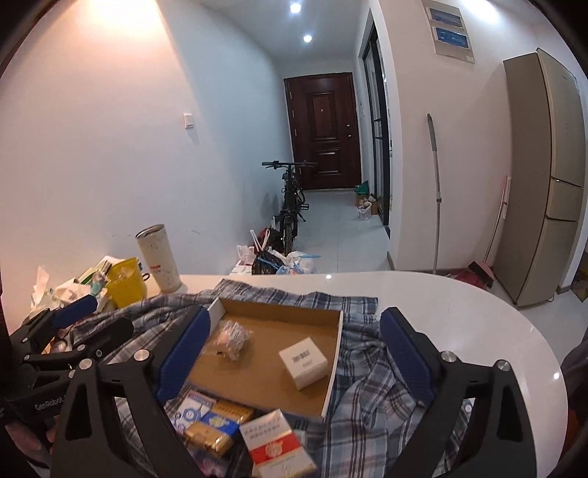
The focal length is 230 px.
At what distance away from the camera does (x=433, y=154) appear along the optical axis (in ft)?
3.750

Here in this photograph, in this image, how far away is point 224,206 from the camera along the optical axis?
1.642 metres

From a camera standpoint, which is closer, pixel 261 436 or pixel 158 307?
pixel 261 436

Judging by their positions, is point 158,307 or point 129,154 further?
point 129,154

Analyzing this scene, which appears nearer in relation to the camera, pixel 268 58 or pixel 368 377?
pixel 368 377

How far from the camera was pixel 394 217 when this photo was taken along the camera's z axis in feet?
5.218

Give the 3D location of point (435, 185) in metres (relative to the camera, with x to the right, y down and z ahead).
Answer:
(0.926, -0.389, 1.226)

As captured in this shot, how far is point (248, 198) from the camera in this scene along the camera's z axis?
2.088 meters

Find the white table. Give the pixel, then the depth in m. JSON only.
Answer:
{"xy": [477, 323], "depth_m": 0.307}

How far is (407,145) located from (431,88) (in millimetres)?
454

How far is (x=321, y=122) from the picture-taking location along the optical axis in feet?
11.714

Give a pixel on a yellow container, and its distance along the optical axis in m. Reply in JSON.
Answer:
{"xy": [126, 281], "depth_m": 0.445}

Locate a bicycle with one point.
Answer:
[292, 206]

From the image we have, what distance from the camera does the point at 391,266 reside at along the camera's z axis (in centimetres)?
172.4

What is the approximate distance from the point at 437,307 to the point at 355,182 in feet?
12.748

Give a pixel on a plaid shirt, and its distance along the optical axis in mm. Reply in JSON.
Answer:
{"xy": [367, 397], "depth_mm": 230}

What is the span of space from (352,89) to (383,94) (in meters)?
1.769

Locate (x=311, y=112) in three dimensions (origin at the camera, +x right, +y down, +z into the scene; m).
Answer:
(0.318, -2.354, 3.506)

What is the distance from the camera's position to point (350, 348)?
32.5cm

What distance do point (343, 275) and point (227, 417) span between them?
0.400 m

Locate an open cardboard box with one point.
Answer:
(330, 367)

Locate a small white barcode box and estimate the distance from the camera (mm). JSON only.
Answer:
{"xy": [303, 362], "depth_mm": 272}

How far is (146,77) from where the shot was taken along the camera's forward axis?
707mm
